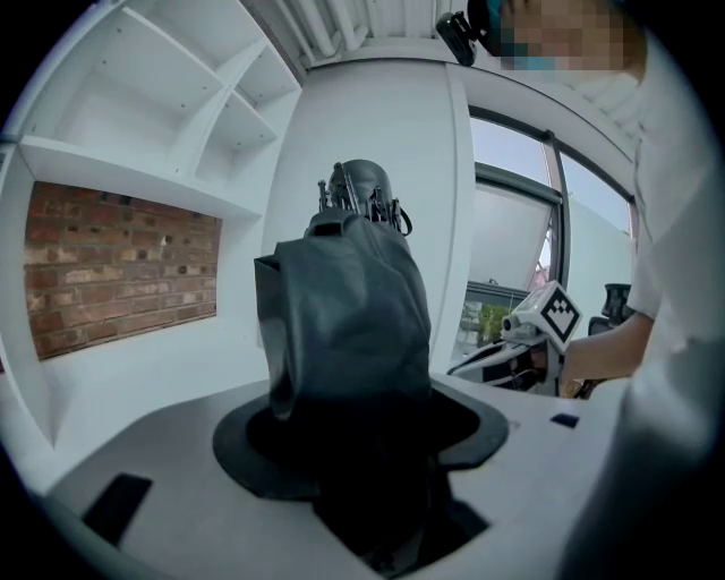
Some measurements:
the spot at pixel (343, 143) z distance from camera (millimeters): 788
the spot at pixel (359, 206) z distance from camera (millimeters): 98
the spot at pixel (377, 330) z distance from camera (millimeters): 69
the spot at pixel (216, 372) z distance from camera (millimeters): 392
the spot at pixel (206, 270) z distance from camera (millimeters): 606
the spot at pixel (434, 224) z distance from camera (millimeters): 759
